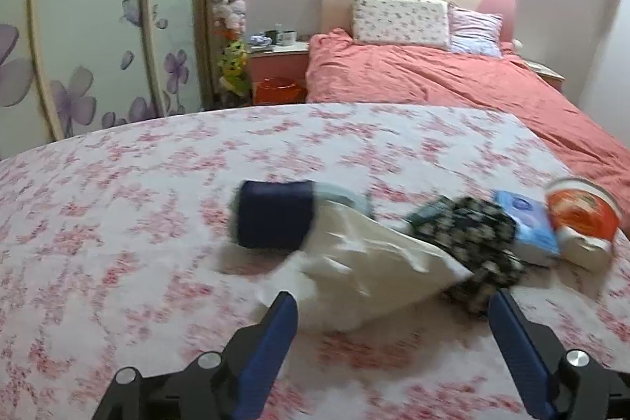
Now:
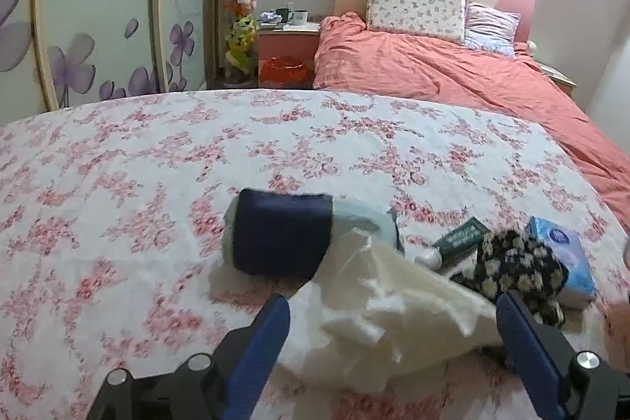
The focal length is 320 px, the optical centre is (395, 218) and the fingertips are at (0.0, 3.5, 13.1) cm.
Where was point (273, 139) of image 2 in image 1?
[267, 147]
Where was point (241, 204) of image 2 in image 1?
[243, 194]
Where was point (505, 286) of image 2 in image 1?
[457, 237]
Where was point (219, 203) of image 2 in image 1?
[225, 201]
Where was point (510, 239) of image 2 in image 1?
[466, 204]
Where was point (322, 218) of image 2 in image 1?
[305, 198]
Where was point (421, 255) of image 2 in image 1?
[393, 225]
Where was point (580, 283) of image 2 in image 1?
[540, 240]
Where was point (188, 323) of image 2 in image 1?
[201, 292]
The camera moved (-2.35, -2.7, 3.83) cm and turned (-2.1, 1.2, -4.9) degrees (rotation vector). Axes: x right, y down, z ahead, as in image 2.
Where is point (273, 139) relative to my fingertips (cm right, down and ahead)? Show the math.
Match in image 1: (267, 147)
Lens distortion: too large to triangulate
Depth ≈ 28.3 cm
Right of the camera ≈ -11.6 cm
Down from the camera ≈ -7.6 cm
From the fingertips = (right, down, depth) − fingertips = (-11.6, -7.6, 28.3) − (0.0, 3.5, 13.1) = (-11.6, -11.1, 15.2) cm
Would closing now pinch that exact spot? no
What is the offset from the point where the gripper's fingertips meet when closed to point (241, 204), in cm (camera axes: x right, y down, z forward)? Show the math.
Match in image 1: (243, 194)
Lens distortion: too large to triangulate
Depth ≈ 16.7 cm
Right of the camera ≈ -8.8 cm
Down from the camera ≈ -0.8 cm
From the fingertips = (right, down, depth) − fingertips = (-8.8, -0.8, 16.7) − (0.0, 3.5, 13.1) = (-8.8, -4.3, 3.6) cm
Would closing now pinch that exact spot? no
